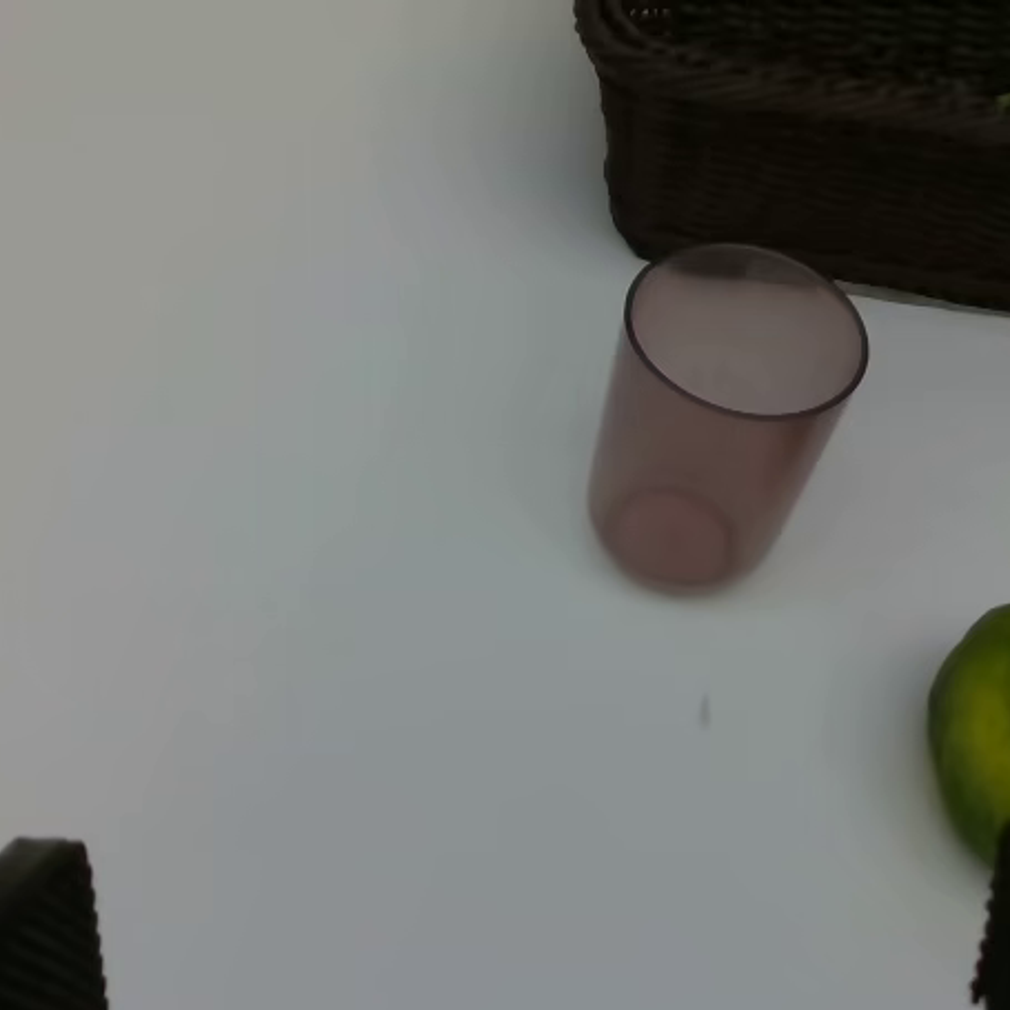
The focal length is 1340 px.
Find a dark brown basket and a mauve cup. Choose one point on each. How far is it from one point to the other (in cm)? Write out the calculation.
Dark brown basket: at (824, 132), depth ~ 45.7 cm
Mauve cup: at (742, 356), depth ~ 40.4 cm
Gap in the image plane ~ 9.0 cm
Depth gap = 45.7 - 40.4 = 5.3 cm
Straight-line distance = sqrt(gap in the image plane**2 + depth gap**2) = sqrt(9.0**2 + 5.3**2) = 10.4 cm
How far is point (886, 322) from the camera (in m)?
0.522
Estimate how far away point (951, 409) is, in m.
0.498
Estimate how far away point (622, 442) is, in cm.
39.1
